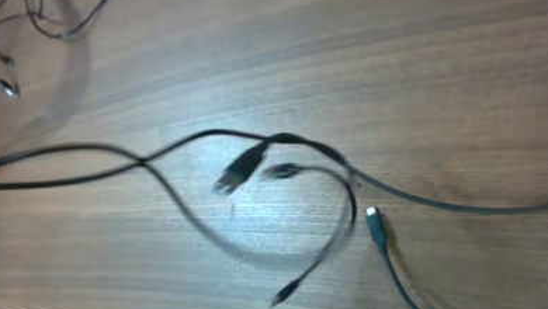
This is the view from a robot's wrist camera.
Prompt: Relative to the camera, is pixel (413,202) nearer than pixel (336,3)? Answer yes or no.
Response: yes

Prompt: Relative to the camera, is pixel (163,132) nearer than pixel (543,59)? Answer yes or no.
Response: no

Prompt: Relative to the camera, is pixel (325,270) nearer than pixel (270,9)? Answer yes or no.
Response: yes

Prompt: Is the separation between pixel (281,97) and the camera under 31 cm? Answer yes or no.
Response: no

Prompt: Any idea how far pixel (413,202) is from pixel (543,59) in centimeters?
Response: 14.0 cm

